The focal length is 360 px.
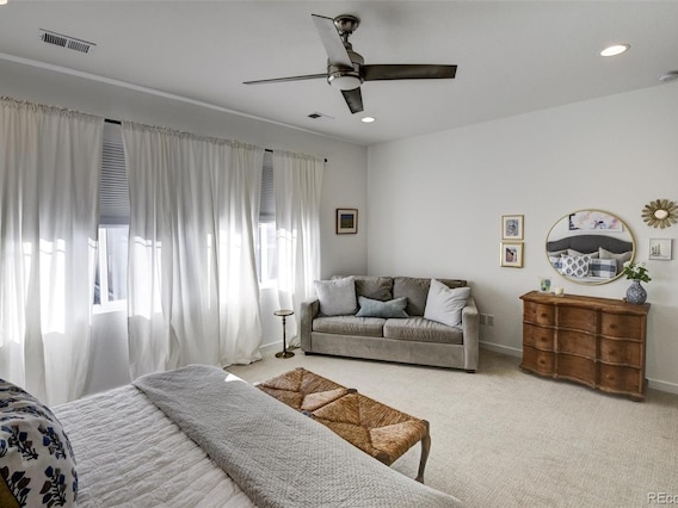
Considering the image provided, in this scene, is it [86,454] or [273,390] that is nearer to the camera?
[86,454]

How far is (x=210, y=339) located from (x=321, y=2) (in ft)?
10.1

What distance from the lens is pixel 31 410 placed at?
122 cm

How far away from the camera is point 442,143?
15.3 ft

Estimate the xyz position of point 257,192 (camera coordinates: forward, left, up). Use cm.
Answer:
(405, 91, 69)

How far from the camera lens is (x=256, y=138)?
4.15 m

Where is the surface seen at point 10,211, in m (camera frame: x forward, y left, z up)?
(2.57, 2.32, 0.30)

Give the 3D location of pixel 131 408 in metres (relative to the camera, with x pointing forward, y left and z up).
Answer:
(1.80, 1.03, -0.77)

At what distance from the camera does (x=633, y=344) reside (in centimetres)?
305

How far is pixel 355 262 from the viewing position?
5.39 m

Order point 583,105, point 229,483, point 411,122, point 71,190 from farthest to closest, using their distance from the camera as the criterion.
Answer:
point 411,122 → point 583,105 → point 71,190 → point 229,483

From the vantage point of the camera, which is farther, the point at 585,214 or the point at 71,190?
the point at 585,214

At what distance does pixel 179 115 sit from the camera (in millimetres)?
3513

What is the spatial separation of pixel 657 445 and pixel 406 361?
2.05 meters

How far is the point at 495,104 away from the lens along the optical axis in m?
3.64

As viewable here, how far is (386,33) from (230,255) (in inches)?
101

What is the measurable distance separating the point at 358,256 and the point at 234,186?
2.26 metres

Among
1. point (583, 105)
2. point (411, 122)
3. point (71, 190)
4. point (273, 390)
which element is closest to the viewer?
point (273, 390)

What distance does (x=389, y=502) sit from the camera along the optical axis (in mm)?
1175

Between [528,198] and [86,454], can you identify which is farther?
[528,198]

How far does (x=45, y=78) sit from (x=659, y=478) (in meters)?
4.95

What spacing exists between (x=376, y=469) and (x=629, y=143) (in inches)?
148

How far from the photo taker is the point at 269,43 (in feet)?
7.89
